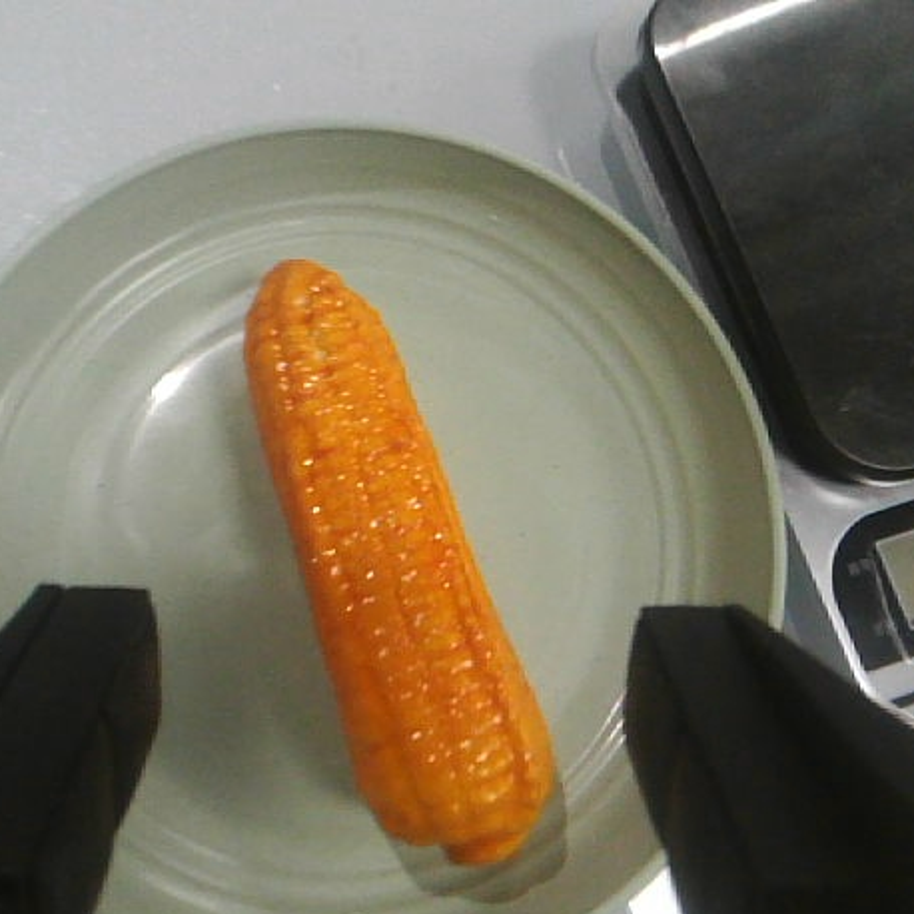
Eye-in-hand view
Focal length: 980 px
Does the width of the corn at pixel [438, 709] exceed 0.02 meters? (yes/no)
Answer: yes
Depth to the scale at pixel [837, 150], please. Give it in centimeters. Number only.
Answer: 24.8
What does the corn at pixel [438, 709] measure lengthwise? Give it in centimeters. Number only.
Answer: 13.2
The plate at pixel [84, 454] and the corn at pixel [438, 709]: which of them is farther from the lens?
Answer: plate
